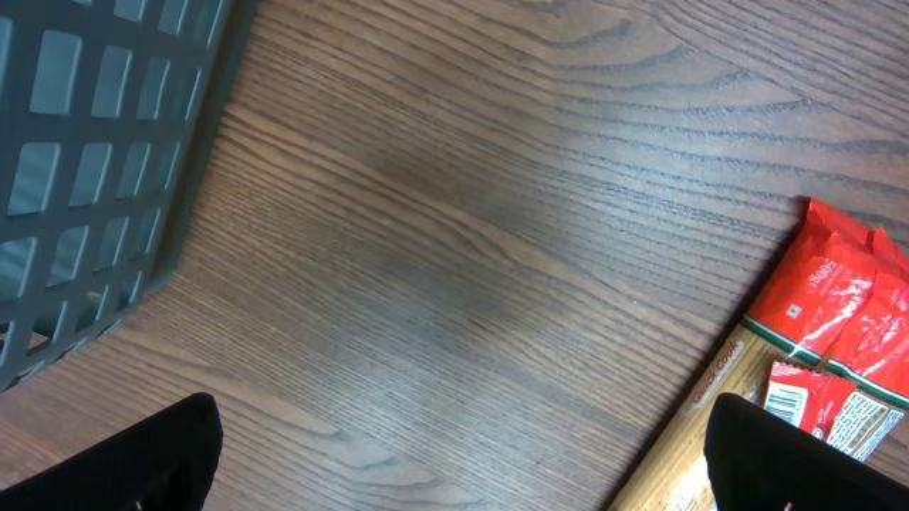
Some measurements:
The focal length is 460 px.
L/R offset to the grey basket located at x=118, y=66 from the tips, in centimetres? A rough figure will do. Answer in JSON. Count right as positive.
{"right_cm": -12}

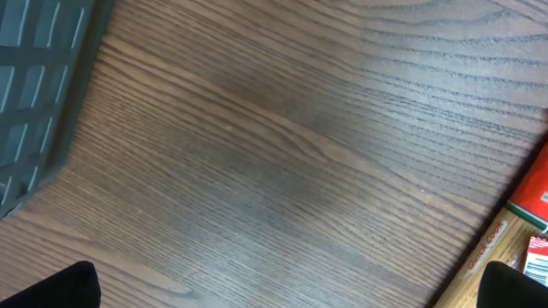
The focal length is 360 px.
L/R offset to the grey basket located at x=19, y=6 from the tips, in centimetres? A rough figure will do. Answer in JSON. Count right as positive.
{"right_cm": -12}

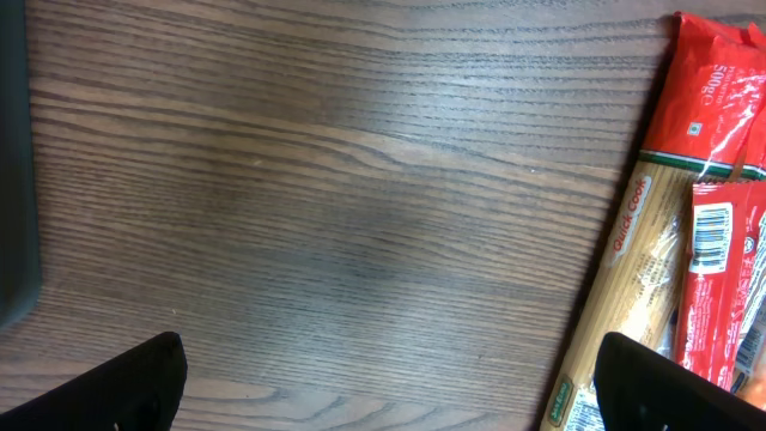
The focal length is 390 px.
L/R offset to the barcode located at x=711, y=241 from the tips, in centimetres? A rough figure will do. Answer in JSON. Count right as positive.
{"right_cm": 15}

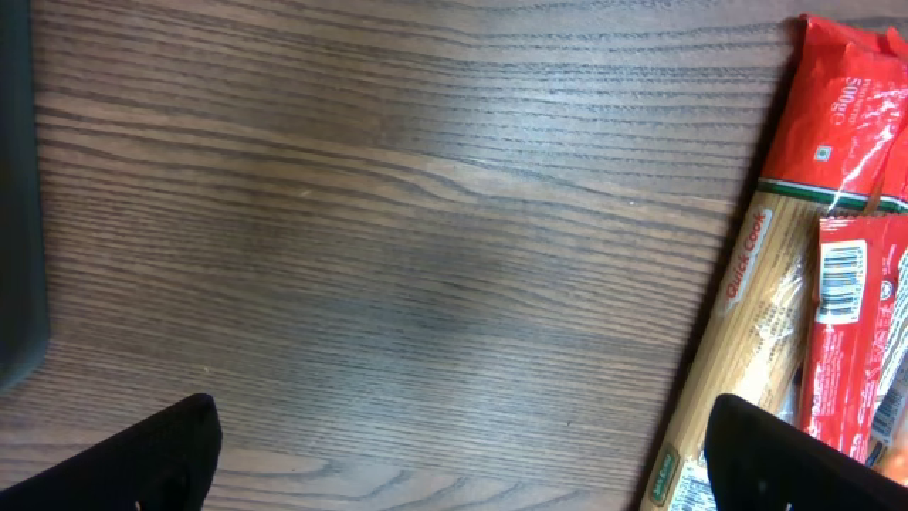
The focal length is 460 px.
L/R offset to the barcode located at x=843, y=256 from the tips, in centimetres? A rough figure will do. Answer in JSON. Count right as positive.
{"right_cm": 15}

